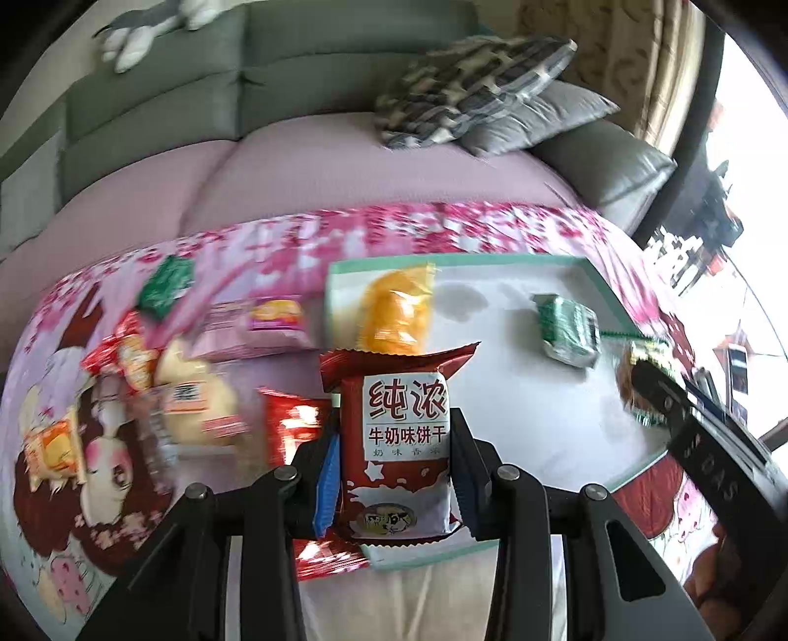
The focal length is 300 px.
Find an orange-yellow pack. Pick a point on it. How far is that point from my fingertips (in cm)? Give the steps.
Where the fingertips would meet: pixel (392, 418), depth: about 13.1 cm
Orange-yellow pack: pixel (397, 311), depth: about 19.4 cm
Forward = object depth - fingertip depth = 19.4 - 13.1 = 6.3 cm
Right of the fingertips: about 0.3 cm
Down from the fingertips: about -5.3 cm
Distance = sqrt(forward^2 + right^2 + down^2) = sqrt(6.3^2 + 0.3^2 + (-5.3)^2) = 8.2 cm
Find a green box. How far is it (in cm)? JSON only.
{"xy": [165, 286], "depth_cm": 23.5}
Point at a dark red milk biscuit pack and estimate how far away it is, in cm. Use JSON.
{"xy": [402, 444], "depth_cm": 9.9}
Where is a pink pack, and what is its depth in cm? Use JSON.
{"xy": [256, 326], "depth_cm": 20.3}
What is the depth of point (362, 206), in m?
0.366
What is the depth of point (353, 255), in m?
0.301
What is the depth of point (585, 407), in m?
0.216
